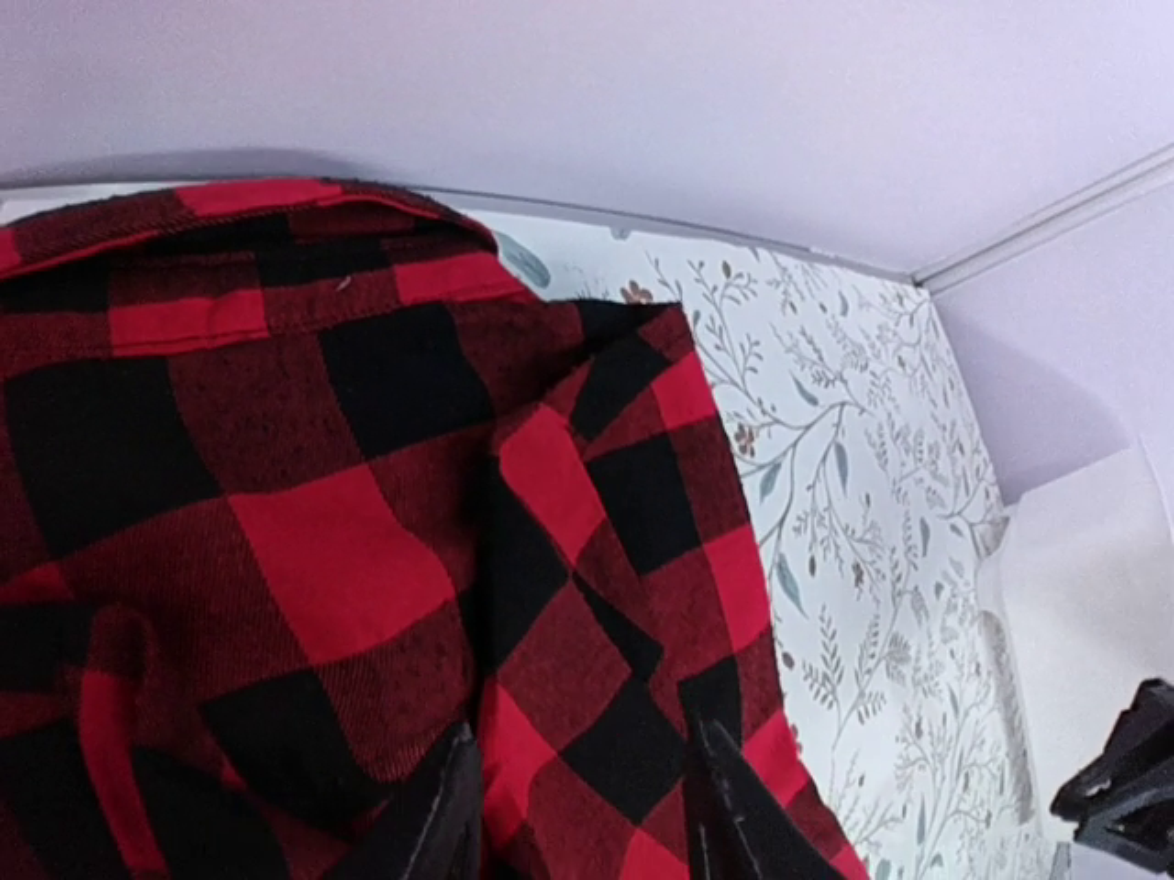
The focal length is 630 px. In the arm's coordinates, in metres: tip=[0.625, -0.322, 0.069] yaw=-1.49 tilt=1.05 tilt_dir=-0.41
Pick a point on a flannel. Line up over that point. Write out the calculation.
Flannel: at (343, 499)
Where the gripper would land: (444, 730)
Offset right in the image ≈ -0.028 m
Offset up in the image ≈ 0.049 m
Image right, in the arm's axes = (cos(yaw), sin(yaw)) = (cos(-1.49), sin(-1.49)) = (0.081, -0.997)
Image up, in the arm's axes = (-sin(yaw), cos(yaw)) = (0.997, 0.081)
Move = offset right · image right + offset up · image up = -0.028 · (0.081, -0.997) + 0.049 · (0.997, 0.081) = (0.047, 0.032) m
Goal = tip + move = (0.625, -0.322) + (0.047, 0.032) = (0.672, -0.290) m
Distance to move = √(0.047² + 0.032²) = 0.057 m
Lined up to begin with (within 0.02 m)? 0.057 ≥ 0.02, so no
